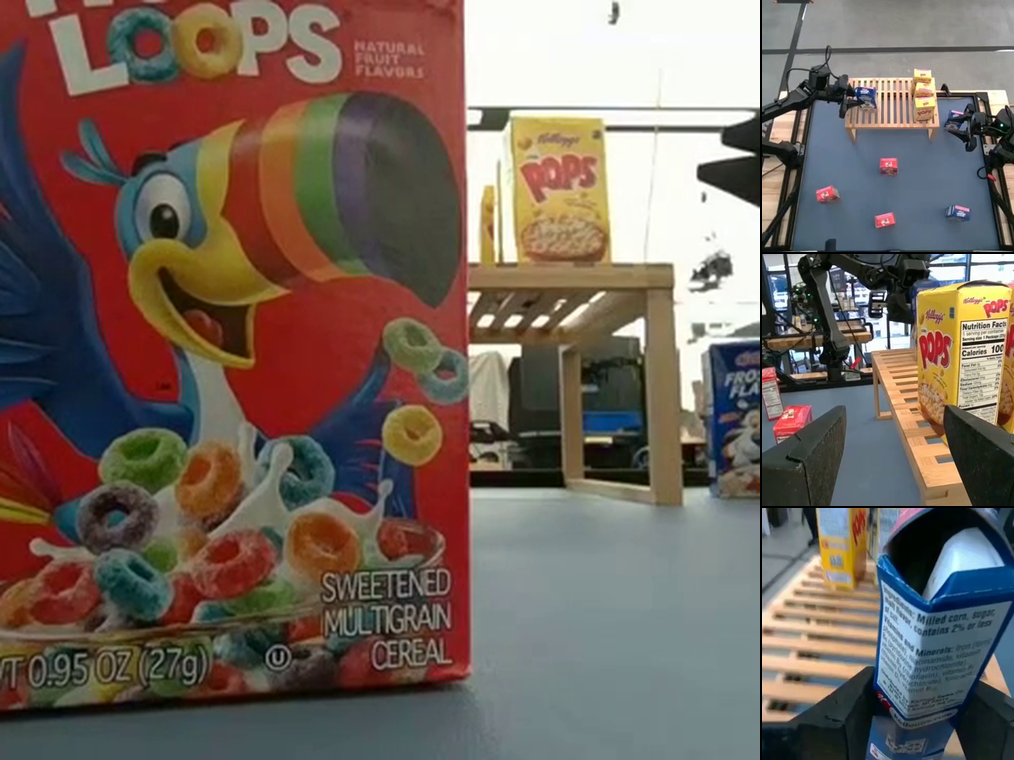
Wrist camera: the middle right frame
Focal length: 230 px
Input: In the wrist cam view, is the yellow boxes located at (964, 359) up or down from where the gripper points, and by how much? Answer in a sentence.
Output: On the wrist cam picture, the yellow boxes located at (964, 359) are away from where the fingers aim, vertically, by 0.5 inches up.
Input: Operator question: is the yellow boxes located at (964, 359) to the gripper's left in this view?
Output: nope
